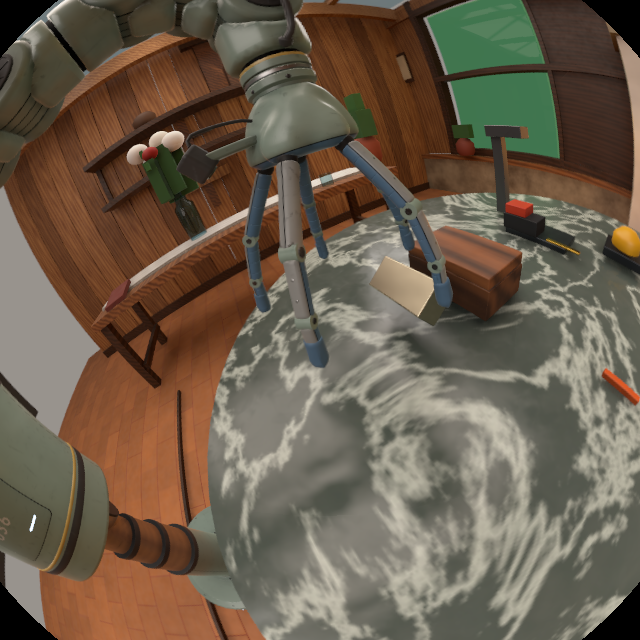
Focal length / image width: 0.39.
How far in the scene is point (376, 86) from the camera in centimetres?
240.2

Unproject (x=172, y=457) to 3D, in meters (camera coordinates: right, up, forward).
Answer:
(-0.921, -0.859, 1.201)

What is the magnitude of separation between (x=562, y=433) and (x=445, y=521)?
0.151 meters

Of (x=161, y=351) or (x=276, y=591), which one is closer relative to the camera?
(x=276, y=591)

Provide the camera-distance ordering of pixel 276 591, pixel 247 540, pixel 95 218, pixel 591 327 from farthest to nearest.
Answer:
1. pixel 95 218
2. pixel 591 327
3. pixel 247 540
4. pixel 276 591

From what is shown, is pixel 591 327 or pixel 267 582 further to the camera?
pixel 591 327

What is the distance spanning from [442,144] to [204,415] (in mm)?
4520

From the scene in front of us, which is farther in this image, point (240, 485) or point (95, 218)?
point (95, 218)

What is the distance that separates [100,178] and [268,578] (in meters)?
3.407

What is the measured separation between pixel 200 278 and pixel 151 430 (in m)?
2.011

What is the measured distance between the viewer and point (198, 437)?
1282 mm

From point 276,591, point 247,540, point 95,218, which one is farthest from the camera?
point 95,218

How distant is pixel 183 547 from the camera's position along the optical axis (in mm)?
371

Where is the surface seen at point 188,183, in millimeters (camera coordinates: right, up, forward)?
(-990, 1028, 1500)

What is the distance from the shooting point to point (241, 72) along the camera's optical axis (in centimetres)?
12.2

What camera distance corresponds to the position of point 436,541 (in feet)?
0.444

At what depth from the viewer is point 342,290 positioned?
464 mm

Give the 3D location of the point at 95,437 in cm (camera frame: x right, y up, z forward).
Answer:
(-215.5, -112.8, 150.5)

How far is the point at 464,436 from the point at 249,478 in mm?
236

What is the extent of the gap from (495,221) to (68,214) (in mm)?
3795

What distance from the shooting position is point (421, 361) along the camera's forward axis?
11.39 inches

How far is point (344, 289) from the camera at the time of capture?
46.4 centimetres

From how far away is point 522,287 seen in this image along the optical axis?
0.312 m
